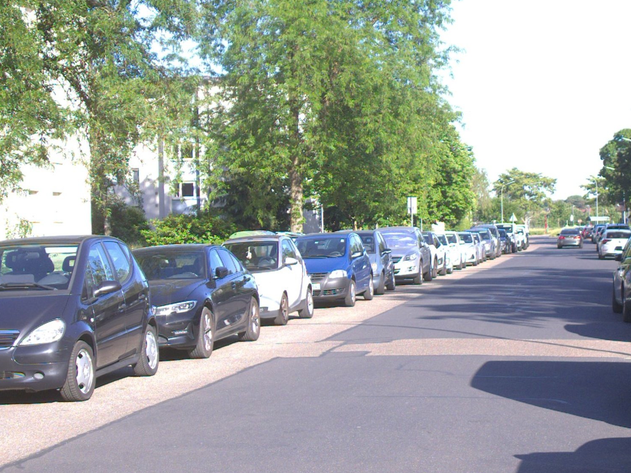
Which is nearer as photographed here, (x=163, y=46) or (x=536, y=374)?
(x=536, y=374)

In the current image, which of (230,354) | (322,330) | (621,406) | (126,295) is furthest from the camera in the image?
(322,330)

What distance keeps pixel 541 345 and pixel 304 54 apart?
174 ft

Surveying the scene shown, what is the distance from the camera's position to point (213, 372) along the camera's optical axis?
1613 cm

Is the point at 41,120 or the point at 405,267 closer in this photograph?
the point at 41,120

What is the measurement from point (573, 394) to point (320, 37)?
2036 inches

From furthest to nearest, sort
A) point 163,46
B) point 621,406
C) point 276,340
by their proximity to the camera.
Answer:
point 163,46 > point 276,340 > point 621,406

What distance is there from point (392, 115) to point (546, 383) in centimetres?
5102

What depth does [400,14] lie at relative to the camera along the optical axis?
6735cm

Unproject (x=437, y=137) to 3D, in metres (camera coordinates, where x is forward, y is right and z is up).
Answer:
(68.79, 5.75, 4.63)

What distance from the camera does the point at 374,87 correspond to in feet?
216

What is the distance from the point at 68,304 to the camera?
13.5 meters

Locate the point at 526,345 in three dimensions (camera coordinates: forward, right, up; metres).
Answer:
(18.69, 2.71, -1.39)

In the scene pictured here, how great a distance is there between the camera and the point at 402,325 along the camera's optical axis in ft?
76.4

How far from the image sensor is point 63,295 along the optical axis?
44.9 feet

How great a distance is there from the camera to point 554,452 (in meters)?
9.99

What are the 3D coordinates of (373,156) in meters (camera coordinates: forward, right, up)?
(70.71, 2.81, 3.87)

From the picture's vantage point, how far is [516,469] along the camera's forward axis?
9284 millimetres

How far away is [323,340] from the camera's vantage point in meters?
20.6

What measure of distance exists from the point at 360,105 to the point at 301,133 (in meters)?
6.97

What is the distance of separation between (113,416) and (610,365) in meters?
6.27

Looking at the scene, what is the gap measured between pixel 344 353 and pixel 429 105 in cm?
4795

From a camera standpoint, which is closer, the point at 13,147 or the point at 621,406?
the point at 621,406
